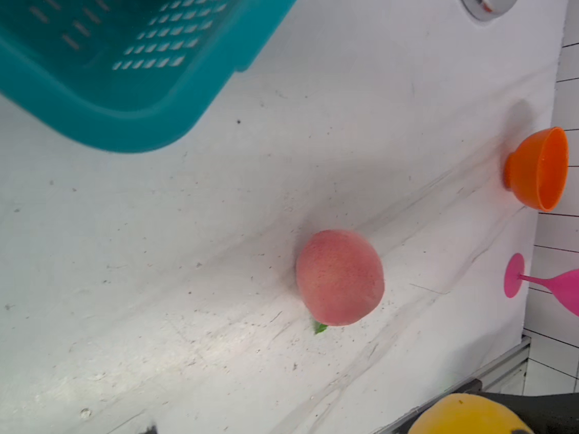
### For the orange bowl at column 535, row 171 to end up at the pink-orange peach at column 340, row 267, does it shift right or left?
left

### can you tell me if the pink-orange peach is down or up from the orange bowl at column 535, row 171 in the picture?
down

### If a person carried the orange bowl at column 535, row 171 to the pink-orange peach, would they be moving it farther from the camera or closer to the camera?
closer

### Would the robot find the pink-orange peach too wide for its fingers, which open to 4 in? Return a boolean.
False

